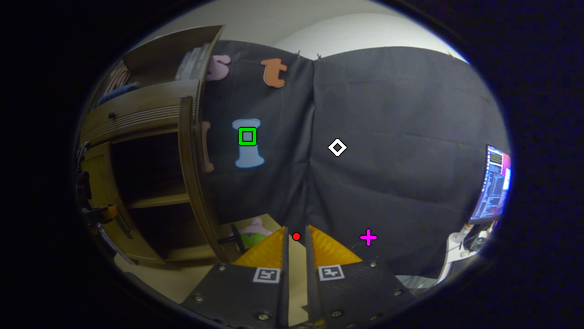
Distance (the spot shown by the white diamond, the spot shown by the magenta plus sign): 66.4 centimeters
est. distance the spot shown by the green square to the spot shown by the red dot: 99.2 centimeters
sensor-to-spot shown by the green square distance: 75.9 centimeters
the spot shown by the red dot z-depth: 113.7 centimeters
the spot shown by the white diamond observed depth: 82.6 centimeters
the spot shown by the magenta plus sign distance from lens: 71.8 centimeters
